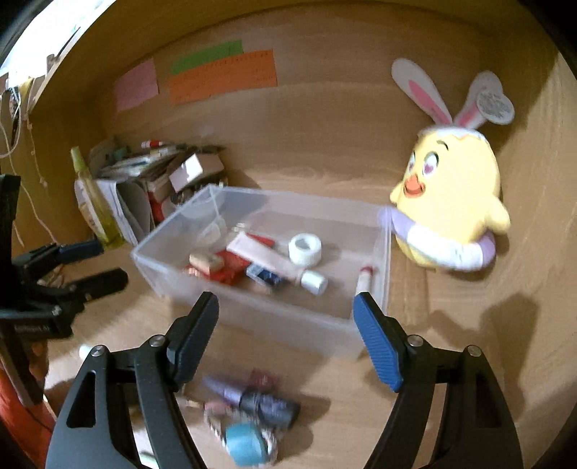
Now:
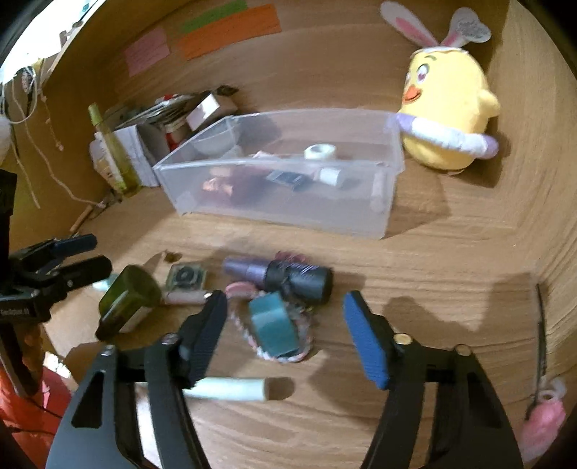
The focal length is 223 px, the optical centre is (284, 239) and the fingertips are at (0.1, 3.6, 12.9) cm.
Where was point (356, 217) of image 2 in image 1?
[334, 332]
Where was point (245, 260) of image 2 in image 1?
[222, 380]
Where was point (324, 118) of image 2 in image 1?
[313, 205]
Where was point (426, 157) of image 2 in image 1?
[417, 259]
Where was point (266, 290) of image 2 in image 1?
[239, 410]
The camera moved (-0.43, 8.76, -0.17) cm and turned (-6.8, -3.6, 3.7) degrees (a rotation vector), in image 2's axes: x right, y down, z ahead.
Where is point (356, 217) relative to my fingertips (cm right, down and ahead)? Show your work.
Match in image 1: (334, 332)
Lens distortion: too large to triangulate
Estimated depth ≈ 18.0 cm
Right of the camera ≈ 6.1 cm
Down from the camera ≈ -1.9 cm
Offset = (right, down, depth) − fingertips = (6.1, -1.9, 18.0) − (0.1, 3.6, 12.9) = (6.0, -5.5, 5.1) cm
Would the fingertips close on that exact spot? no
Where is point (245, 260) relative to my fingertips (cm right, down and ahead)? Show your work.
Match in image 1: (222, 380)
Lens distortion: too large to triangulate
Estimated depth ≈ 17.3 cm
Right of the camera = (x − centre x) × depth ÷ focal length = (245 − 284) × 17.3 ÷ 223 = -3.0 cm
Down from the camera = (y − centre y) × depth ÷ focal length = (260 − 239) × 17.3 ÷ 223 = 1.6 cm
Offset = (right, down, depth) − fingertips = (-3.0, 1.6, 17.3) − (0.1, 3.6, 12.9) = (-3.1, -2.0, 4.4) cm
Would the fingertips close on that exact spot? no
